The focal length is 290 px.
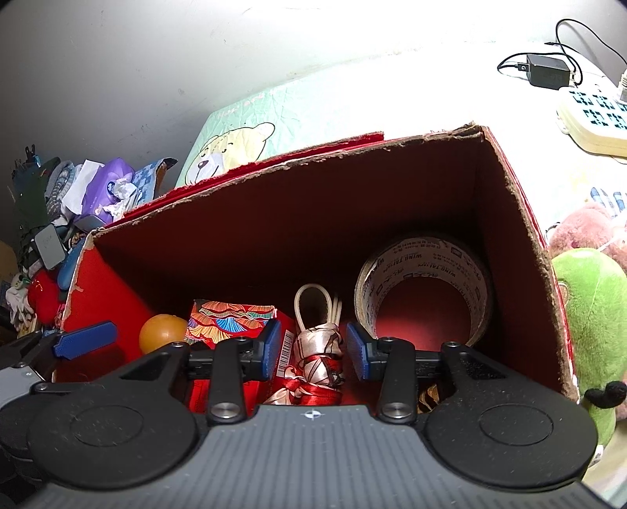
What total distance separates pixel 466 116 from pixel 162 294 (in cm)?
39.1

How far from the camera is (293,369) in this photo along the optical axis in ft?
0.586

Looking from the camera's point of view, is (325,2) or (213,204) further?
(325,2)

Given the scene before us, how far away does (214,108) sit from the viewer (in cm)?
50.7

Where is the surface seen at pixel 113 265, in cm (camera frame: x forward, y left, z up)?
(21.4, 17.6, -1.0)

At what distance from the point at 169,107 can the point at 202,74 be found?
0.362ft

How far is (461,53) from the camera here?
0.347 meters

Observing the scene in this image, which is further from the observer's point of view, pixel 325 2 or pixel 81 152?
pixel 81 152

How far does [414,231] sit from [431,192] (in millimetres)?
31

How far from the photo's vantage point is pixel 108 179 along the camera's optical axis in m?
0.469

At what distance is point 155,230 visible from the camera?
7.26 inches

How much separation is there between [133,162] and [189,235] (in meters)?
0.609

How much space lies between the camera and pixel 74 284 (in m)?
0.172

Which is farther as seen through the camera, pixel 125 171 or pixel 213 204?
pixel 125 171

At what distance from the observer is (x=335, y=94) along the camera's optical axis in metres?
0.388

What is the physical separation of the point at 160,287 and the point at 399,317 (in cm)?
22.4

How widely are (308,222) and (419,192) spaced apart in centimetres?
6.9

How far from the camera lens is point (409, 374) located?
2.84 inches

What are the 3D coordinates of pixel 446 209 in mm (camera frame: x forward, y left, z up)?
(161, -79, 27)

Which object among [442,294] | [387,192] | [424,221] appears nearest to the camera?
[387,192]

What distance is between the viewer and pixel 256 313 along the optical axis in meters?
0.199

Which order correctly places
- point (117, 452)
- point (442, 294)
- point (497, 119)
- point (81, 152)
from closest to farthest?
point (117, 452) < point (442, 294) < point (497, 119) < point (81, 152)

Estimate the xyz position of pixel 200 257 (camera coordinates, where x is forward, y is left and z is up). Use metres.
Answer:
(0.220, 0.090, -0.002)
